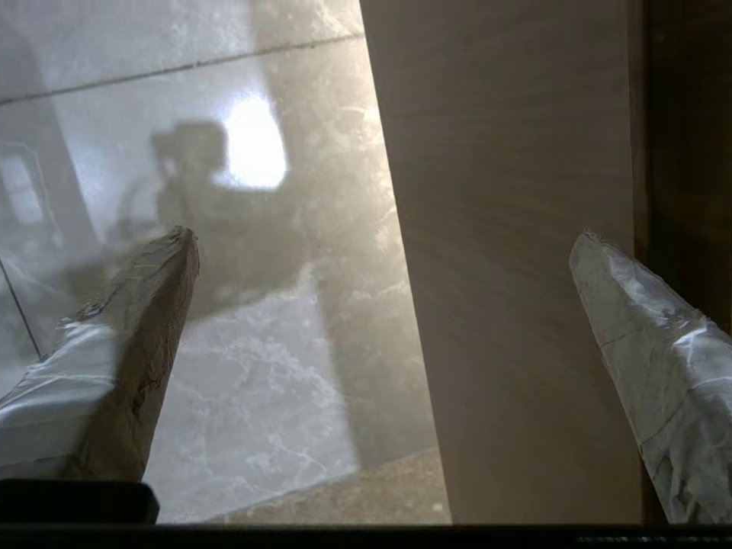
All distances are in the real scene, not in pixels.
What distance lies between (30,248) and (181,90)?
0.248m

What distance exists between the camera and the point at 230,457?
25.94 inches

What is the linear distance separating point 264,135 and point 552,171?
0.444m

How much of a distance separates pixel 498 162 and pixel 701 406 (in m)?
0.167

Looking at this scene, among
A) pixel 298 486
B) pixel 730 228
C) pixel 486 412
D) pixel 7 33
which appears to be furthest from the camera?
pixel 298 486

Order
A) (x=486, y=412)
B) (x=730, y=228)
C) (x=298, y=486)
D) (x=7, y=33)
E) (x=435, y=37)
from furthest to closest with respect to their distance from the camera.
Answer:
(x=298, y=486), (x=7, y=33), (x=486, y=412), (x=435, y=37), (x=730, y=228)

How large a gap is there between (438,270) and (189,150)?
1.174 ft

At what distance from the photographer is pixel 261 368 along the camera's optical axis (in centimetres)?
63.8

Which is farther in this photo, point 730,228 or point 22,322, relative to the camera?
point 22,322

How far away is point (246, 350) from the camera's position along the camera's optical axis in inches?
24.71

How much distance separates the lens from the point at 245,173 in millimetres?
574

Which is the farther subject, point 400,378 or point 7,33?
point 400,378

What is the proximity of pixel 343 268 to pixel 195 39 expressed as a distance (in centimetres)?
31.3

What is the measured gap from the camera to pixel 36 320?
21.85 inches

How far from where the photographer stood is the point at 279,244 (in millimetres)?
605

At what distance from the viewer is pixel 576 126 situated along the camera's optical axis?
0.168 m

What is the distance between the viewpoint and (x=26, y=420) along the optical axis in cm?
6.7

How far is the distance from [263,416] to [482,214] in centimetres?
50.2

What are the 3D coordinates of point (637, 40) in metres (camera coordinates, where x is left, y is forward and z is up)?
(-0.075, 0.138, 0.065)

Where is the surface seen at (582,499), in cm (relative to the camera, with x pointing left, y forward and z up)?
(-9.6, 22.1, -10.1)

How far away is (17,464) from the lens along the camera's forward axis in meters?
0.061

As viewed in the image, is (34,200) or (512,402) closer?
(512,402)

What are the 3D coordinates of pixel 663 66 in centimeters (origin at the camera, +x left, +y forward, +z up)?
(-8.1, 13.5, 5.6)
